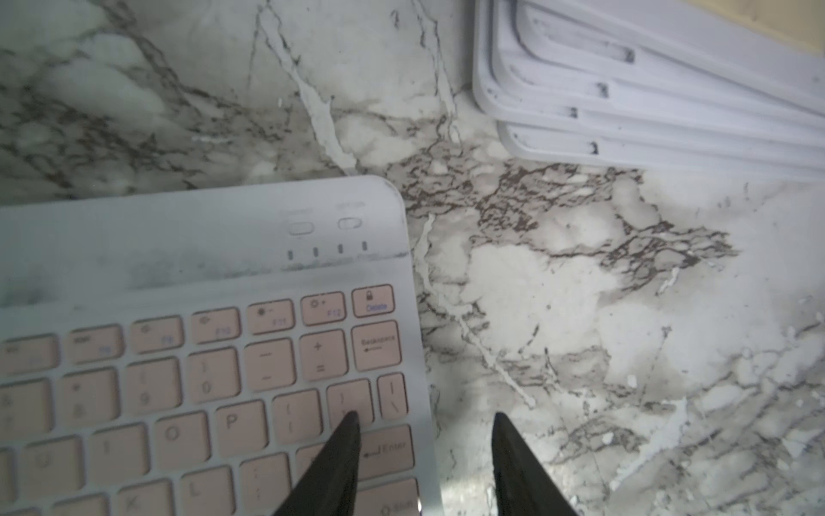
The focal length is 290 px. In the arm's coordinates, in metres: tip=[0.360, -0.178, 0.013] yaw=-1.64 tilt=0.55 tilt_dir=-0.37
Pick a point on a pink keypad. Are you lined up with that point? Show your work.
Pink keypad: at (201, 379)
Going straight down, the gripper lands at: (420, 421)
Error right in the image ≈ -0.067 m
Error up in the image ≈ 0.017 m
Image right, in the arm's axes = (cos(yaw), sin(yaw)) = (cos(-1.64), sin(-1.64)) = (-0.069, -0.998)
Image up, in the arm's axes = (-sin(yaw), cos(yaw)) = (0.998, -0.069)
Move = error right · image right + error up · image up = -0.067 · (-0.069, -0.998) + 0.017 · (0.998, -0.069) = (0.022, 0.066) m
New position = tip + move = (0.360, -0.178) + (0.022, 0.066) = (0.382, -0.112) m
Distance to move = √(0.022² + 0.066²) = 0.070 m
Lined up (within 0.02 m)? 0.070 ≥ 0.02, so no
